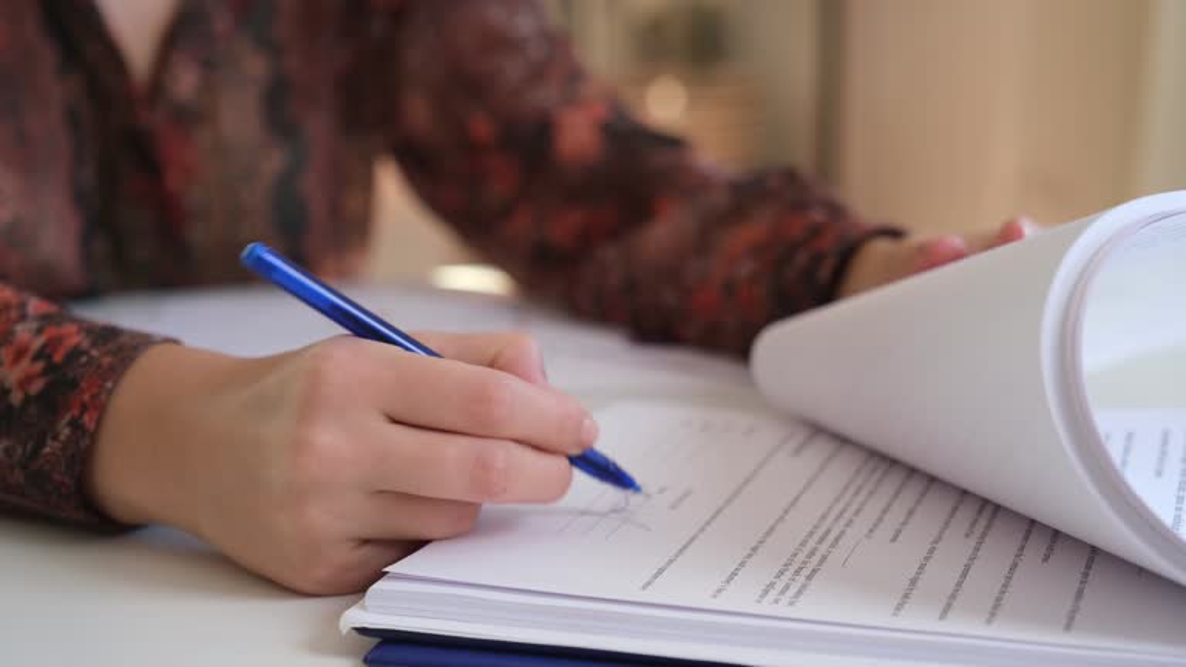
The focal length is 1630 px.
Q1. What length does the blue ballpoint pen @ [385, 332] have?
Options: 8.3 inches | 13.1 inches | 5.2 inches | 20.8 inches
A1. 5.2 inches

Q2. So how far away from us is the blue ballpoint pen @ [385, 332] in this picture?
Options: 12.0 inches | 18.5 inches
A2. 18.5 inches

